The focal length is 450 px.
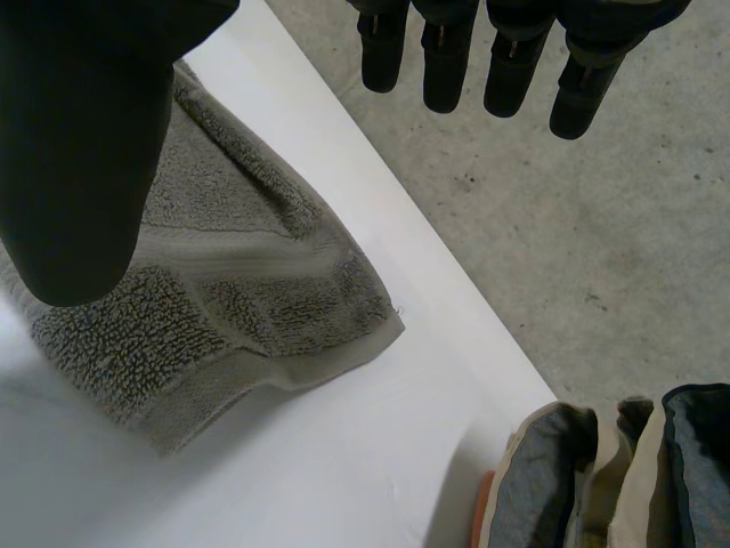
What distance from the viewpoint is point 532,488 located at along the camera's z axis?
9.31 inches

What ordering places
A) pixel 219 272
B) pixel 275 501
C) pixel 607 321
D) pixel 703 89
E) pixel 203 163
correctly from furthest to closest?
pixel 607 321 → pixel 703 89 → pixel 203 163 → pixel 219 272 → pixel 275 501

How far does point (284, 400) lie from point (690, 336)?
0.484 metres

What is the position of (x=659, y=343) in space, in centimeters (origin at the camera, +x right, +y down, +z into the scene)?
(34.3, 8.4, 51.2)

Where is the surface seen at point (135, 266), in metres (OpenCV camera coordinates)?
(-0.090, -0.001, 0.179)

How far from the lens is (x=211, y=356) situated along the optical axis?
0.161m

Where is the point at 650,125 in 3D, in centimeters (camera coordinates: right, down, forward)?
(30.8, -15.5, 47.4)

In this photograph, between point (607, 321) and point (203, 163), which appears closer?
point (203, 163)

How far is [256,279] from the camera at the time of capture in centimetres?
25.6

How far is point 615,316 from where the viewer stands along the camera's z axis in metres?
0.527

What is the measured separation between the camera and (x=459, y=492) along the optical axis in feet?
0.964

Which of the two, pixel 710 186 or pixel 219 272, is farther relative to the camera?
pixel 710 186

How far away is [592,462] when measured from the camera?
254 millimetres

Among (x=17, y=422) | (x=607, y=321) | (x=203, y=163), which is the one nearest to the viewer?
(x=17, y=422)

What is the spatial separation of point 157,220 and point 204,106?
0.109m

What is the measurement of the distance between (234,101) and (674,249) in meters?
0.481

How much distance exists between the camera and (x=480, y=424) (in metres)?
0.372

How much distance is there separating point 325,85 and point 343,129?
0.330 feet

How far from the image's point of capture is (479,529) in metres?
0.262

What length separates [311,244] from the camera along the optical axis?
0.315 meters

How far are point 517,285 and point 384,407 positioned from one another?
1.117 feet

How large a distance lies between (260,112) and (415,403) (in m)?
0.296

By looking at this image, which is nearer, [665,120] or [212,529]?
[212,529]
